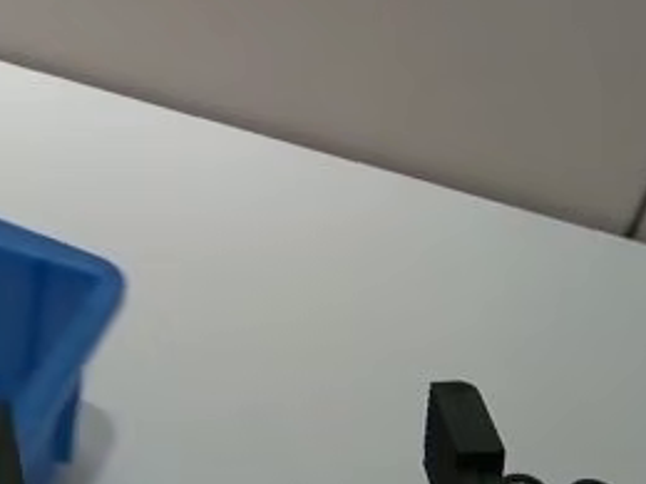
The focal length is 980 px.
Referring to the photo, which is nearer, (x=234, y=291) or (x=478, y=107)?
(x=234, y=291)

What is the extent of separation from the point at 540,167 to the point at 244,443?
0.270 m

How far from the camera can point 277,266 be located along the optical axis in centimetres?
46.7

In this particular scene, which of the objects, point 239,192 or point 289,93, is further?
point 289,93

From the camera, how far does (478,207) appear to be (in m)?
0.557

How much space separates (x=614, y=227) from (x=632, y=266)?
3.6cm

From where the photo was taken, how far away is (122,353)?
39.2 cm

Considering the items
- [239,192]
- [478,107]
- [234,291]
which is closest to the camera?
[234,291]

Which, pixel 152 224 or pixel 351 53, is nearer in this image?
pixel 152 224

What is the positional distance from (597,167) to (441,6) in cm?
12.6

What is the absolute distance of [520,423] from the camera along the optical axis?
16.56 inches

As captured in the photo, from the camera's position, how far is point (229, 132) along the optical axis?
1.838 feet

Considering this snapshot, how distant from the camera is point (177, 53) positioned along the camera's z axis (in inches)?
21.95

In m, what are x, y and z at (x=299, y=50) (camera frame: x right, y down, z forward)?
(-0.014, -0.107, 0.546)

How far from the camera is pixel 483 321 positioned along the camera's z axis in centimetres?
47.3

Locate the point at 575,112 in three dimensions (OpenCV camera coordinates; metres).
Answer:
(0.133, -0.070, 0.542)

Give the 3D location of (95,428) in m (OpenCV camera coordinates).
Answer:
(-0.083, 0.068, 0.356)

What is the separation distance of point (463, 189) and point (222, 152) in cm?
14.1

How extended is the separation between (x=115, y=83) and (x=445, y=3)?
198mm

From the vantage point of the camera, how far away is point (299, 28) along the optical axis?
0.538 meters

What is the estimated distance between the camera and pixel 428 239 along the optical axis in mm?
518

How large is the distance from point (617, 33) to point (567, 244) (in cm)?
11.4

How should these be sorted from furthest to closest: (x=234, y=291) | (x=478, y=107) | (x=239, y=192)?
(x=478, y=107) > (x=239, y=192) > (x=234, y=291)
